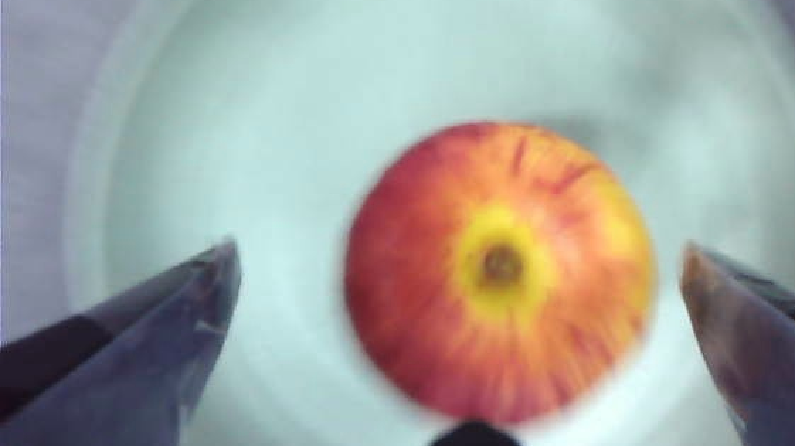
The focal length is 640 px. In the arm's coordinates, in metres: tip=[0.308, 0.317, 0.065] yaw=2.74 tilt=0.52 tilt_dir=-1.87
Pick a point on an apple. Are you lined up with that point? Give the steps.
Apple: pixel (499, 282)
Going straight down, the gripper lands at: (464, 258)
Error right in the picture ≈ 0.007 m
Error up in the picture ≈ -0.004 m
Picture right, in the arm's axes = (cos(yaw), sin(yaw)) = (cos(2.74), sin(2.74)) = (-0.920, 0.391)
Picture up, in the arm's axes = (-sin(yaw), cos(yaw)) = (-0.391, -0.920)
Move = error right * picture right + error up * picture up = 0.007 * (-0.920, 0.391) + (-0.004) * (-0.391, -0.920) = (-0.005, 0.006) m
Target = tip + move = (0.308, 0.317) + (-0.005, 0.006) = (0.303, 0.323) m
Distance to move = sqrt((-0.005)^2 + 0.006^2) = 0.008 m
Lined up (within 0.02 m)? 0.008 < 0.02, so yes
